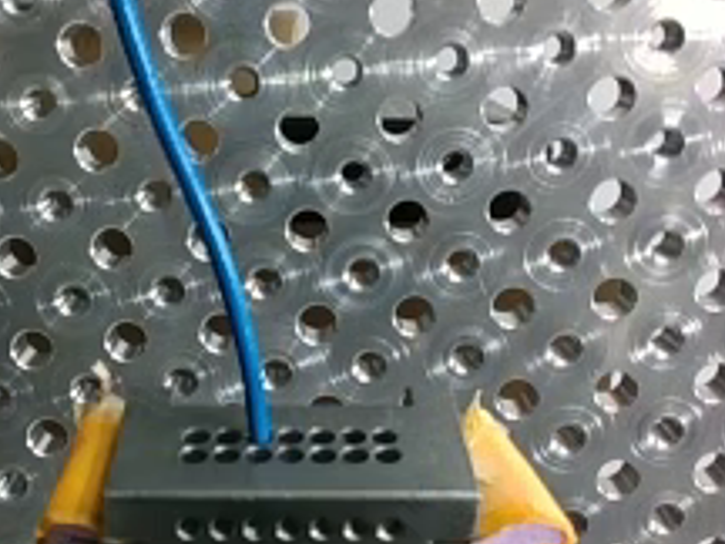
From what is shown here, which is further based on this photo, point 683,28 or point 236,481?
point 683,28

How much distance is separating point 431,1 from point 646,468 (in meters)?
0.107

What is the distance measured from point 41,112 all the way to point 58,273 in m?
0.032

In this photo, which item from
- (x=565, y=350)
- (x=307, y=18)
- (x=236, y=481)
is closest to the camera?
(x=236, y=481)

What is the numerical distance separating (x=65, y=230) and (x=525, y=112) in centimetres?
9.4

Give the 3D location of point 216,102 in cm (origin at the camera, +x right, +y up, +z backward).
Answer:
(-2.8, 3.3, -19.6)

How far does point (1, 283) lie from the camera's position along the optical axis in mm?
202

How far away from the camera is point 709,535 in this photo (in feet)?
0.737

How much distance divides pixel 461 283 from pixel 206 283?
0.170 feet

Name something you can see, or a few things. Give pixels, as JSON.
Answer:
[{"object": "dark connector", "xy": [293, 455]}, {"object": "blue cable", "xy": [172, 152]}]

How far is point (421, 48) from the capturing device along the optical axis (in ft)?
0.641

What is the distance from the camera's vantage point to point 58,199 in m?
0.202

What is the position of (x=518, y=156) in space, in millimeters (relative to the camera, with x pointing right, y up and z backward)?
(30, 23, -202)

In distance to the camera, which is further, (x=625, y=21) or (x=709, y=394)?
(x=709, y=394)

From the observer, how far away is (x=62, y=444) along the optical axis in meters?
0.215

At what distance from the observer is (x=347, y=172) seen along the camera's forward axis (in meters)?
0.206

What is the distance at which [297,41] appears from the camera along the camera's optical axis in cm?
19.4

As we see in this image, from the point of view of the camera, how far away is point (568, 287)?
0.685 feet
